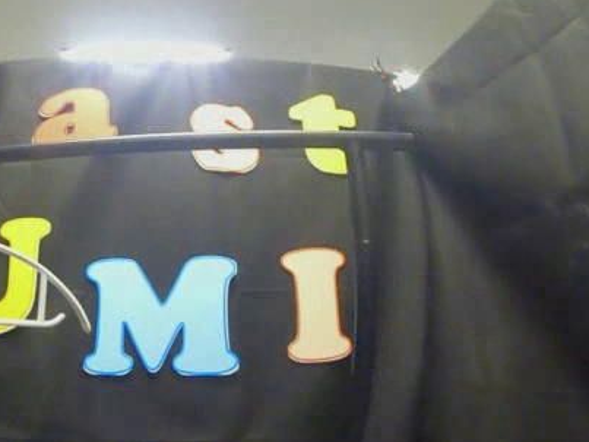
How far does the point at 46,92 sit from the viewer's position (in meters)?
1.09

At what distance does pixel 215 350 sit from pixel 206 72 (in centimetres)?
85.9

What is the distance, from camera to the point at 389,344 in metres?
1.09

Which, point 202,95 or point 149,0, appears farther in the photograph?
point 149,0

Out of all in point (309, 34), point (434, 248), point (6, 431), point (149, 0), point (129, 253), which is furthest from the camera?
point (309, 34)

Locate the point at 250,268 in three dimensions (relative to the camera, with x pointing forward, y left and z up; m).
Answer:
(1.063, 0.100, -0.122)

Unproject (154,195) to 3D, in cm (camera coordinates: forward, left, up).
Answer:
(106.2, 32.8, 6.9)

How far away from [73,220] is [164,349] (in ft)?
1.29

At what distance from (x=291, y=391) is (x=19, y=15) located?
2.60 metres

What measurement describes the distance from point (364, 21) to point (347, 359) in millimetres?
2412

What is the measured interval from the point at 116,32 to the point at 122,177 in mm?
1951

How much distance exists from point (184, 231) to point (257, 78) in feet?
1.96

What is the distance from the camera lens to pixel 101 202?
1.01 metres

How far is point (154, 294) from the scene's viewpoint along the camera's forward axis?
96.6cm

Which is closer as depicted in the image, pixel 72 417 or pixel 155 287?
pixel 72 417

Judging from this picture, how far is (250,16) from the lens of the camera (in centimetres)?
259.3

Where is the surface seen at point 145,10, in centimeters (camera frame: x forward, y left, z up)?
(236.9, 70.0, 138.3)

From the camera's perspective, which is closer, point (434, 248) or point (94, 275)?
point (94, 275)

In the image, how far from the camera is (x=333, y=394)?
1.02 m

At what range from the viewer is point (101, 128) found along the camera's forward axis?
109.6 cm

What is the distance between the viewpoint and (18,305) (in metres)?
0.85

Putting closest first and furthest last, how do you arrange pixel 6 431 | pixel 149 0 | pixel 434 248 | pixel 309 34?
pixel 6 431, pixel 434 248, pixel 149 0, pixel 309 34

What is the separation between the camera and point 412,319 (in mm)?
1119
